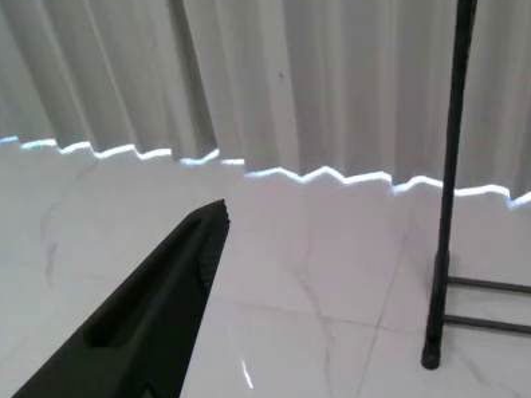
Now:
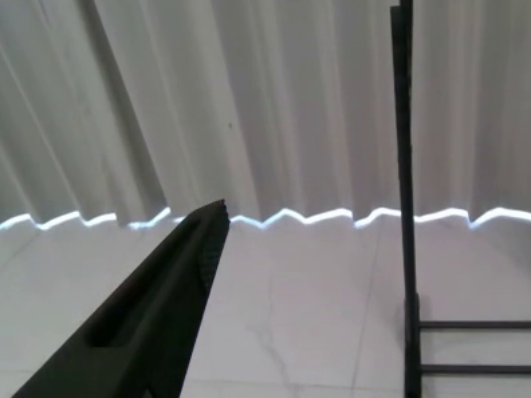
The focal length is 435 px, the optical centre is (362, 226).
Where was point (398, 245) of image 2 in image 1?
[436, 213]
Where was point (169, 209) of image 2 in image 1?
[218, 151]
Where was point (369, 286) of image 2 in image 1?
[402, 240]
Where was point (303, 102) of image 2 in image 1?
[358, 57]
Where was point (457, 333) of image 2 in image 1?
[482, 292]
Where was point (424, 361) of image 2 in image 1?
[447, 311]
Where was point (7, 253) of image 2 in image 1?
[70, 175]
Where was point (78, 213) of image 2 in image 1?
[133, 146]
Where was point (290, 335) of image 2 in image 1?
[324, 276]
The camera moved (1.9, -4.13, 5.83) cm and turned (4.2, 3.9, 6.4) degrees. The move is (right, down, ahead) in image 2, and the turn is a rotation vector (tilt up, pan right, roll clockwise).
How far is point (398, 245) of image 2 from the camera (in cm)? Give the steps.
Same point in image 1: (436, 213)
Lens distortion: small
Corrected for the turn = (436, 213) rotated by (-4.2, -3.9, -6.4) degrees = (406, 238)
Parallax in x = 406 − 398 = 8 px, too small to triangulate
Depth ≈ 137.7 cm
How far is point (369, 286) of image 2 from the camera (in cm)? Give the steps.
Same point in image 1: (402, 240)
Lens distortion: small
Corrected for the turn = (402, 240) rotated by (-4.2, -3.9, -6.4) degrees = (376, 269)
Parallax in y = 269 − 286 = -17 px
Pixels from centre = 269 − 226 = 43 px
Depth = (focal length × move down − pixels from centre × move ahead) ÷ parallax = (435 × (-4.13) − 43 × 5.83) ÷ (-17) = (-1796.55 − 250.69) ÷ (-17) = -2047.24 ÷ (-17) = 120.4 cm
